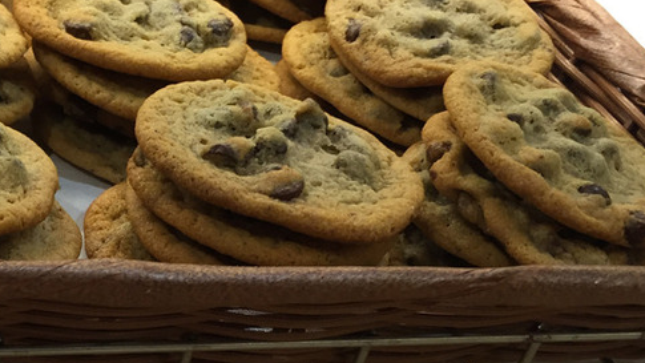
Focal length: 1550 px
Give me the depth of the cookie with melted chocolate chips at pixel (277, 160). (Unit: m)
Somewhere near 0.472 m.
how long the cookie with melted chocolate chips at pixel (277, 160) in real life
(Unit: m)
Looks like 0.088 m.
